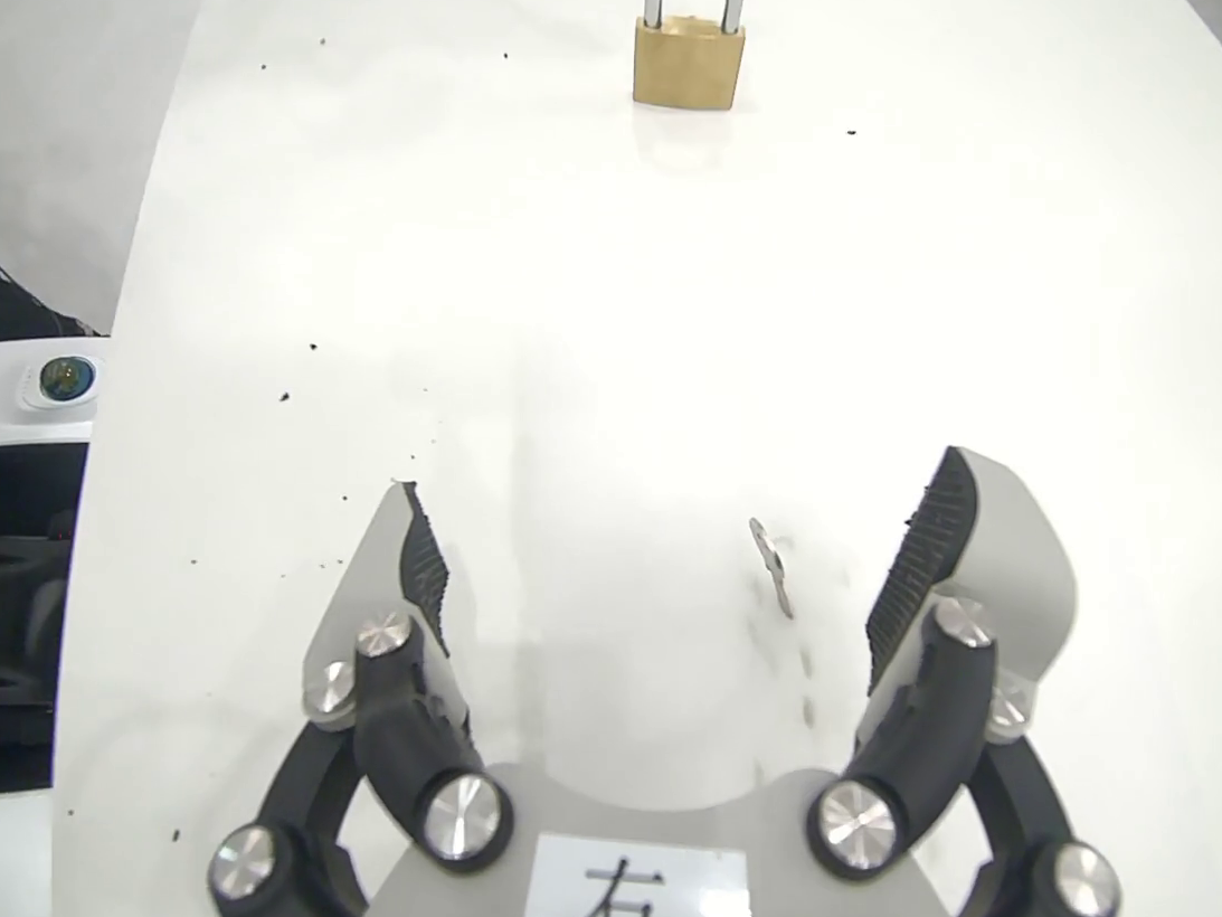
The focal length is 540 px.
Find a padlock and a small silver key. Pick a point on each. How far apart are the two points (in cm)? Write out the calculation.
Padlock: at (690, 49), depth ≈ 21.4 cm
Small silver key: at (773, 564), depth ≈ 16.6 cm
Difference across the image ≈ 20.4 cm
Depth difference = 21.4 − 16.6 = 4.8 cm
Straight-line distance = √(difference across the image² + depth difference²) = √(20.4² + 4.8²) = 21.0 cm
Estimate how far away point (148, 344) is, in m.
0.19
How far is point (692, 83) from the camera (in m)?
0.23
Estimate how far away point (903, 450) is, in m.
0.18
